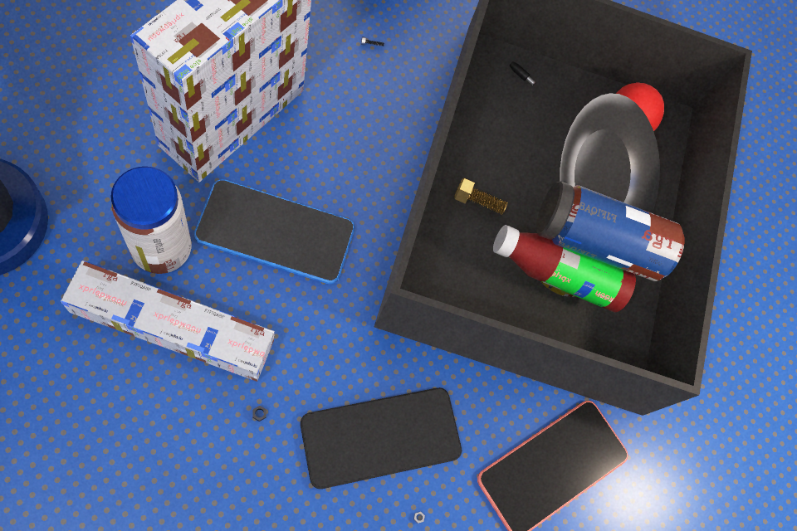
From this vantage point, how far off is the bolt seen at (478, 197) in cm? 89.2 centimetres.
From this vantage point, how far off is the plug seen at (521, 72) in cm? 96.5 centimetres.
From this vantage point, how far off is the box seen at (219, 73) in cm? 72.6 centimetres.
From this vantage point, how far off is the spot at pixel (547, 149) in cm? 94.7 centimetres.
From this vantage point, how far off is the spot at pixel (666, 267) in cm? 77.7 centimetres.
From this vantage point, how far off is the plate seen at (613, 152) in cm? 88.0 centimetres.
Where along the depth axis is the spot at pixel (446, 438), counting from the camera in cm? 81.1 centimetres.
